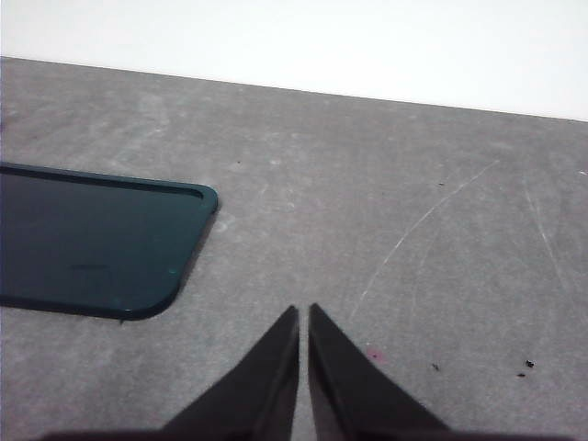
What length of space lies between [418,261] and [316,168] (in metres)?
0.170

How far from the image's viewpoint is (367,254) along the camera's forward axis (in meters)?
0.336

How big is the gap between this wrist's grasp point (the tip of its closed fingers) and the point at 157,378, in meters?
0.143

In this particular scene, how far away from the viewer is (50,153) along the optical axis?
426 mm

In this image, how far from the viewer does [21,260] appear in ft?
0.949

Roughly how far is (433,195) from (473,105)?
1.061 ft

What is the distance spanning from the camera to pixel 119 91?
1.962 feet

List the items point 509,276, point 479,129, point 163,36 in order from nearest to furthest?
1. point 509,276
2. point 479,129
3. point 163,36

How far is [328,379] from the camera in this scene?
83mm

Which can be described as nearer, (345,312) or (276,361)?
(276,361)

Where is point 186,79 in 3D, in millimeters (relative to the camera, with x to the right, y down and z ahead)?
(-188, -228, 677)

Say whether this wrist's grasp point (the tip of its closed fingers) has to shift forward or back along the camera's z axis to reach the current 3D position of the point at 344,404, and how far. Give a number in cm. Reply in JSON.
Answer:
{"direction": "back", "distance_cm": 5.0}

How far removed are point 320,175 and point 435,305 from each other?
0.200 metres

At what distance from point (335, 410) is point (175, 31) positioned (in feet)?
2.239

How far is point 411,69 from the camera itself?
64.9 centimetres

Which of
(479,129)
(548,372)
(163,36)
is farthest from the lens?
(163,36)

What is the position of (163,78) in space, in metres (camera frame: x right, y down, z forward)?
(-0.220, -0.226, 0.666)

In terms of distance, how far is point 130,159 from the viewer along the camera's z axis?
432mm

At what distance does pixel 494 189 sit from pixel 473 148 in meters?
0.114

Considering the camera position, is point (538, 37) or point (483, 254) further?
point (538, 37)

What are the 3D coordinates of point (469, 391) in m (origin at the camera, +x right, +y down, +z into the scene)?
(0.096, 0.099, 0.238)

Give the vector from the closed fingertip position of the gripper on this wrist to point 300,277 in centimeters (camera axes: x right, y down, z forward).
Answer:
(-0.1, 1.3, 18.3)

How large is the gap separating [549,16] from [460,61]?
0.425 ft

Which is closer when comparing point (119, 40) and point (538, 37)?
point (538, 37)

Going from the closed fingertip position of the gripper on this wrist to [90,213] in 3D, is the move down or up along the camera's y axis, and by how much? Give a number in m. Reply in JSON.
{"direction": "up", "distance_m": 0.034}

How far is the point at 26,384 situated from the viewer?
217 mm

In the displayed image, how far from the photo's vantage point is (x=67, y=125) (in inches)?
19.22
